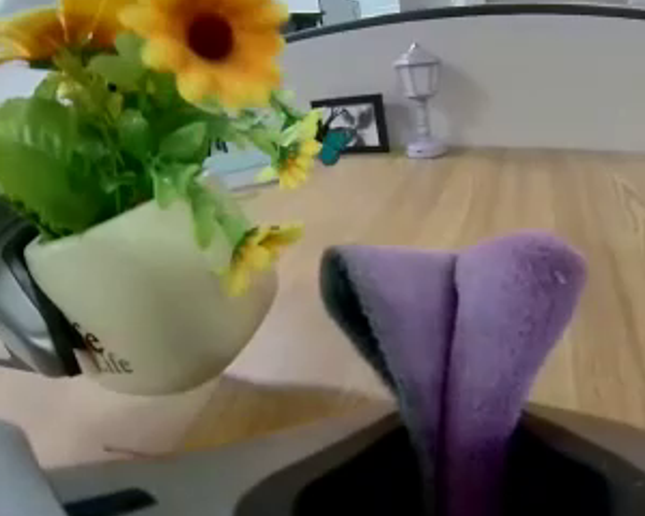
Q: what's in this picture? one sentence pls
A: A folded purple cloth stands upright in the foreground, with a pale pot of yellow-orange flowers on the left and a small lamp-shaped ornament and a black picture frame at the back.
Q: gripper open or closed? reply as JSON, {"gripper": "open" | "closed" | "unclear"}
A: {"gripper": "unclear"}
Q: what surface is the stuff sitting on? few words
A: light wood-grain tabletop
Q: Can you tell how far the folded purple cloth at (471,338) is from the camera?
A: 6.8 centimetres.
